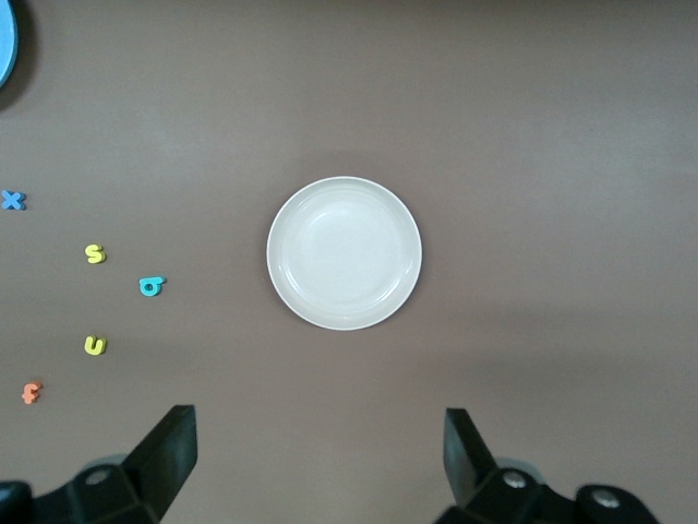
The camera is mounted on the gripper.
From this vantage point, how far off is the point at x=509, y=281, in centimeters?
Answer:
56.7
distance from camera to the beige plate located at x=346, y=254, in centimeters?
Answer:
56.0
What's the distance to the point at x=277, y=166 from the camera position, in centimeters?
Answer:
55.3
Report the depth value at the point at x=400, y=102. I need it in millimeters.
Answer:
541
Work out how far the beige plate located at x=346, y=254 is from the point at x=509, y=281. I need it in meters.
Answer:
0.223
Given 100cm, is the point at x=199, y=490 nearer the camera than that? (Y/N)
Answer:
Y
